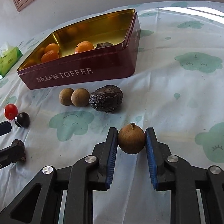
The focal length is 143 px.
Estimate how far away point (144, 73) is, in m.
0.192
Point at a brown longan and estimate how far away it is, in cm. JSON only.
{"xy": [131, 139], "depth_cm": 10.6}
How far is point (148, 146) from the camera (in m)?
0.096
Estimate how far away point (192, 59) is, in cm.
19.1
